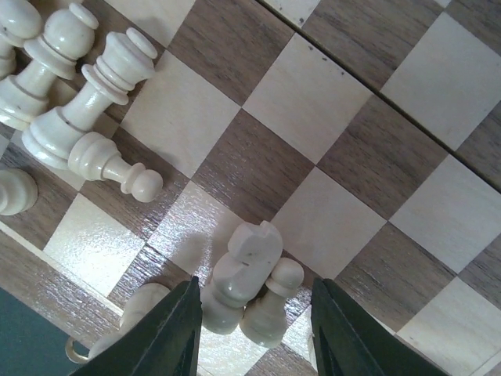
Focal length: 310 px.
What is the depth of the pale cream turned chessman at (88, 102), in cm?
9.3
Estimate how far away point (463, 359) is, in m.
0.11
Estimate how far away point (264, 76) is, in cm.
9.6
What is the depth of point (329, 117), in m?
0.10
